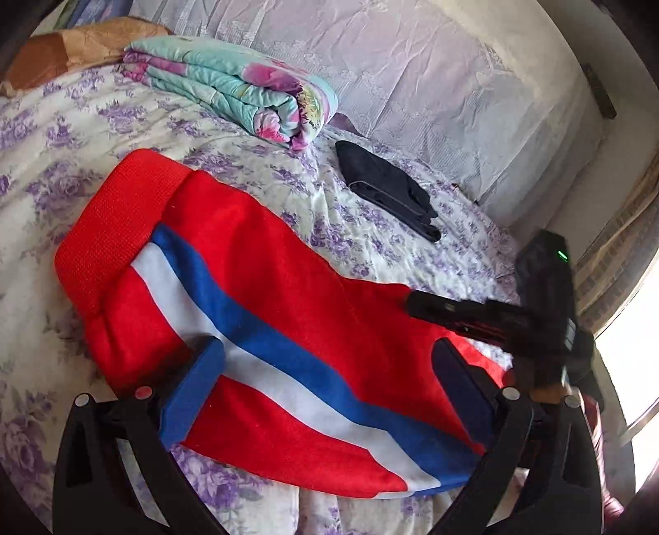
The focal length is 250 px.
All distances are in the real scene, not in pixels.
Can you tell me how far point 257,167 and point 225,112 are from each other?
0.17 meters

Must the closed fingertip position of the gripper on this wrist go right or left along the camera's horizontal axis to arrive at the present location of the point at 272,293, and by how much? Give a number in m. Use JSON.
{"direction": "left", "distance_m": 0.028}

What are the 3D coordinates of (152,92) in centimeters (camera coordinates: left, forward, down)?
(27.0, 24.5, -27.5)

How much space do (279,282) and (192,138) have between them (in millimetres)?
233

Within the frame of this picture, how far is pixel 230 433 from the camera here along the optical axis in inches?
3.21

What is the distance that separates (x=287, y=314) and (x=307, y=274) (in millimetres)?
35

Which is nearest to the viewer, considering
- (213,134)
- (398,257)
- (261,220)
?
(261,220)

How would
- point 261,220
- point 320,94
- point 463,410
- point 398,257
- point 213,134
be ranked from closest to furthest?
point 463,410 < point 261,220 < point 213,134 < point 398,257 < point 320,94

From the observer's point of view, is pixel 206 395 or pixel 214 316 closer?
pixel 206 395

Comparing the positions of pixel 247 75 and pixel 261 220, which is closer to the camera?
pixel 261 220

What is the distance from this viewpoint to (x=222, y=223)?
0.12 m

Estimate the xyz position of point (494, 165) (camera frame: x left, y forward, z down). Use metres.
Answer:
(-0.581, 0.681, -0.365)

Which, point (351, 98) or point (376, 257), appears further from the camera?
point (351, 98)

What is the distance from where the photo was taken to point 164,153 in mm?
189

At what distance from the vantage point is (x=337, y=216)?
1.060ft

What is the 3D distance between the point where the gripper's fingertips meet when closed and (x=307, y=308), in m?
0.02

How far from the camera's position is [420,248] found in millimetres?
447

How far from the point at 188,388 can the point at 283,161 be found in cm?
30.1

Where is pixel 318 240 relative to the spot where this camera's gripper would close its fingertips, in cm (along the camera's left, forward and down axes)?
(0.9, 12.7, -6.5)

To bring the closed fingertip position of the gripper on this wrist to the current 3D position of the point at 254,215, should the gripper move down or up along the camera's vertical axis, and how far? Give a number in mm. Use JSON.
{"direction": "up", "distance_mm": 65}

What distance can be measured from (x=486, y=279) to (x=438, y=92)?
1.991ft

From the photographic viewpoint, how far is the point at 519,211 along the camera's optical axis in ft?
2.63

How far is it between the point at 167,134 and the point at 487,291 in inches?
29.70

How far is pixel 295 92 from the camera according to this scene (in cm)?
31.8

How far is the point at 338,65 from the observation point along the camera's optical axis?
56.6 cm

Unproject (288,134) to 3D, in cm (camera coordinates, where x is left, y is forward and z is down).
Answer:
(6.2, 36.2, -21.7)

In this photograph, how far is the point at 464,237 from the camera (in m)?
0.72
